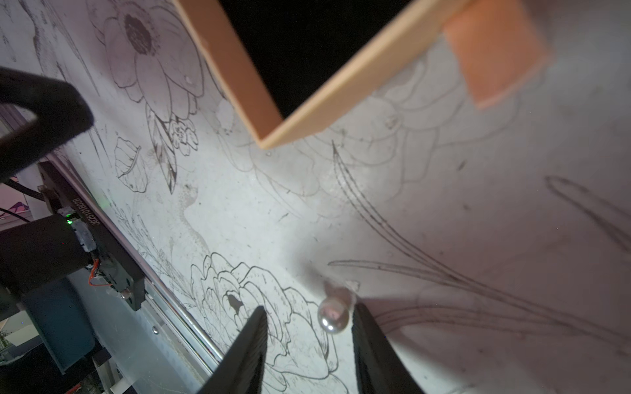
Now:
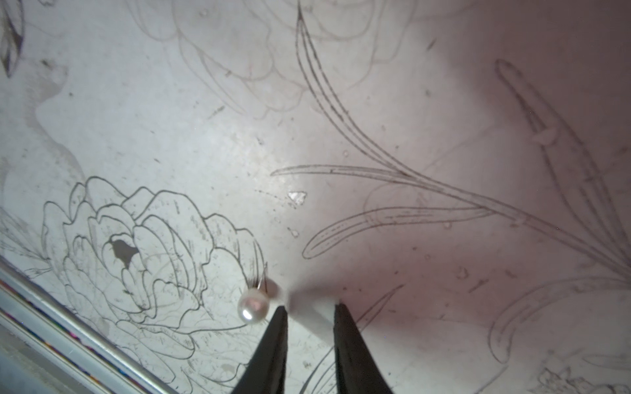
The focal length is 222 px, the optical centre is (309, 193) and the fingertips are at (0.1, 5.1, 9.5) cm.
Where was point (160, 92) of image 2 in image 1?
[247, 203]
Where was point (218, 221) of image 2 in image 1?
[293, 293]
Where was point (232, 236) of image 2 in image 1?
[304, 306]
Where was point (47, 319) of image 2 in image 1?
[196, 337]
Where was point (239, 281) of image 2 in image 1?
[314, 341]
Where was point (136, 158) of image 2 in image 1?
[237, 243]
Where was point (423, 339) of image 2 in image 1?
out of view
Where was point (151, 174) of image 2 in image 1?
[246, 254]
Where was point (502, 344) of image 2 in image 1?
out of view
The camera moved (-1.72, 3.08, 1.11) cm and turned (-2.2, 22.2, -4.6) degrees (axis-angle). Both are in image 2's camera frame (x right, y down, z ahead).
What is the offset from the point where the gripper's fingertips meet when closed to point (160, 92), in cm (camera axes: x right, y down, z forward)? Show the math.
Match in image 1: (247, 203)
Lens distortion: small, but non-square pixels can throw off triangulation
Depth ≈ 8.0 cm
Right of the camera ≈ -5.4 cm
Down from the camera ≈ -3.4 cm
Offset = (right, down, depth) - fingertips = (-5.4, -3.4, 8.0) - (0.1, 5.1, 9.5) = (-5.5, -8.5, -1.5) cm
Between the fingers? no
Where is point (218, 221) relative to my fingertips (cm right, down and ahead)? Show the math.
Match in image 1: (293, 293)
Lens distortion: small, but non-square pixels can throw off triangulation
Depth ≈ 9.4 cm
Right of the camera = (x - centre x) * depth / focal length = (218 - 309) * 9.4 / 222 = -3.9 cm
Down from the camera = (y - centre y) * depth / focal length = (221 - 193) * 9.4 / 222 = 1.2 cm
Offset = (right, down, depth) - fingertips = (-3.9, 1.2, 9.4) - (0.1, 5.1, 9.5) = (-4.0, -3.9, -0.1) cm
Between the fingers? no
